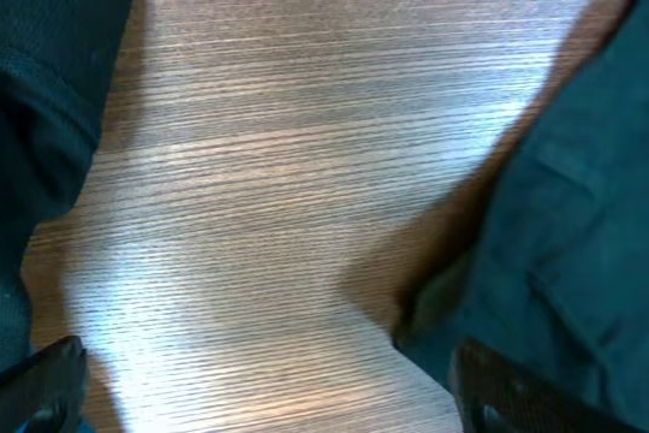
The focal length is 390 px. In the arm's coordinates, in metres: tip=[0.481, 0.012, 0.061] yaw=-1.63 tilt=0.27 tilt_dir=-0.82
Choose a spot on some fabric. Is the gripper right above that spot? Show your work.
Fabric: at (0, 65)
Where the gripper would land: (238, 254)
Offset right in the image ≈ -0.061 m
Offset up in the image ≈ 0.068 m
Image right, in the arm's axes = (cos(yaw), sin(yaw)) = (cos(-1.63), sin(-1.63)) = (-0.059, -0.998)
Image up, in the arm's axes = (-sin(yaw), cos(yaw)) = (0.998, -0.059)
Move = offset right × image right + offset up × image up = -0.061 × (-0.059, -0.998) + 0.068 × (0.998, -0.059) = (0.071, 0.057) m
New position = tip + move = (0.481, 0.012) + (0.071, 0.057) = (0.552, 0.069) m
Distance to move = √(0.071² + 0.057²) = 0.091 m
Lined up (within 0.02 m)? 0.091 ≥ 0.02, so no
